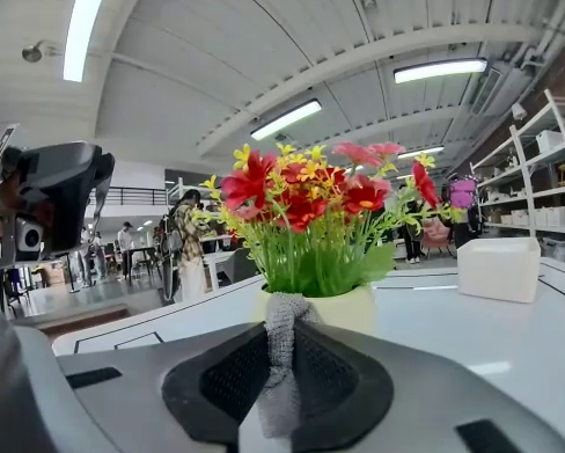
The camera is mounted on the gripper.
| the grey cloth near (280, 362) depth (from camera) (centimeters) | 9 |
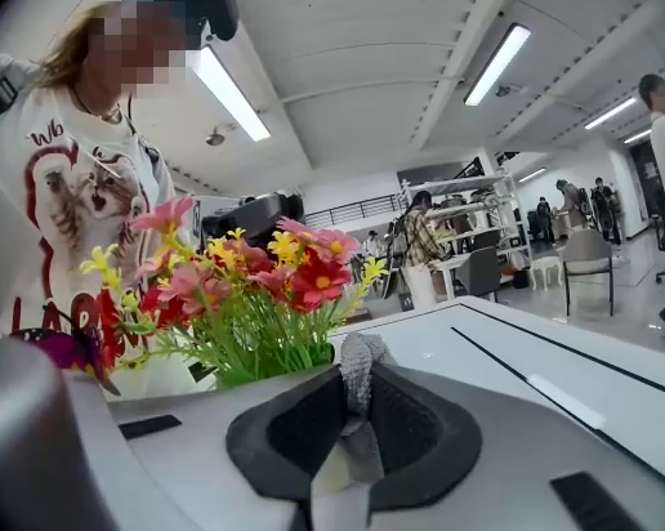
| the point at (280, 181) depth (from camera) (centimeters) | 355 |
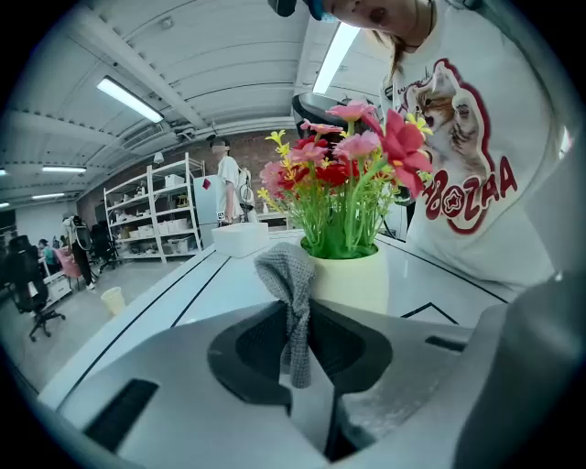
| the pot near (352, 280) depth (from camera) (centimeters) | 10 |
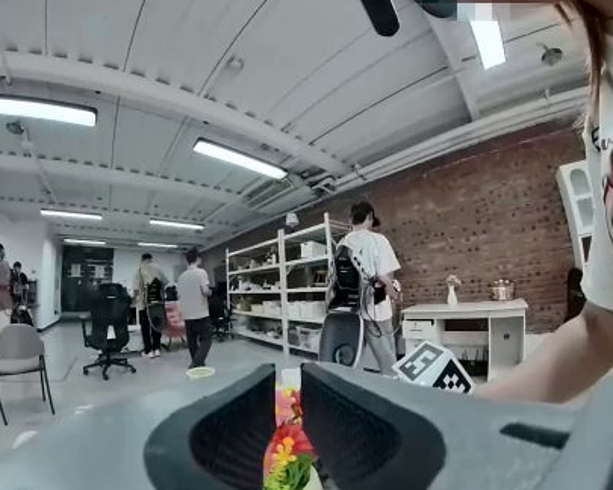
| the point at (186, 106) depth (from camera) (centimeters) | 182 |
